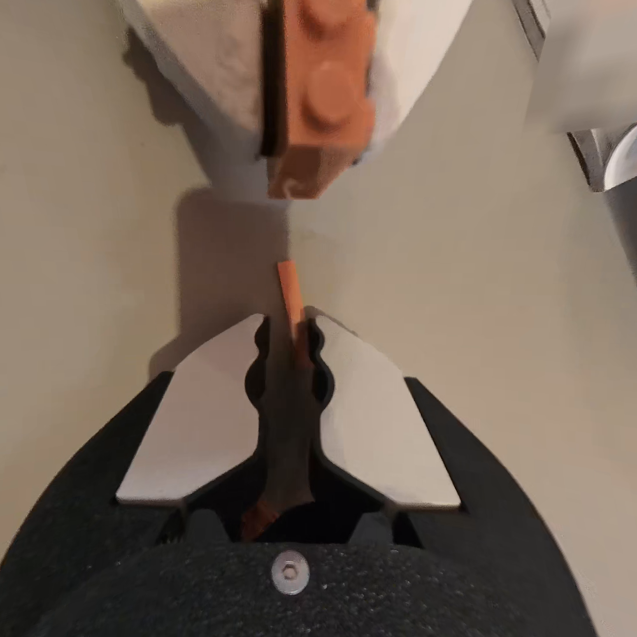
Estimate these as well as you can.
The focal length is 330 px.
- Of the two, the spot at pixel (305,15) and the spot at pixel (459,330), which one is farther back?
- The spot at pixel (459,330).
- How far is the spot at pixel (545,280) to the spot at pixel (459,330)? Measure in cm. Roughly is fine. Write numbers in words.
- Five centimetres.
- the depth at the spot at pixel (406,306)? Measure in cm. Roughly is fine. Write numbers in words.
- Sixteen centimetres.
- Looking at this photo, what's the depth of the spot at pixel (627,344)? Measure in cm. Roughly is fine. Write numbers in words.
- Seventeen centimetres.
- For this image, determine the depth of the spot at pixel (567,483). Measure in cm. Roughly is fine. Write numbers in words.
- Seventeen centimetres.
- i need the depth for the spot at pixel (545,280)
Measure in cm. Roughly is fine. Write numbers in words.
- Seventeen centimetres.
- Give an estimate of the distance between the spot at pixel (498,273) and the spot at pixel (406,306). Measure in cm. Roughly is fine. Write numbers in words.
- Five centimetres.
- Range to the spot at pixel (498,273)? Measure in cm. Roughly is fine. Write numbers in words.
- Seventeen centimetres.
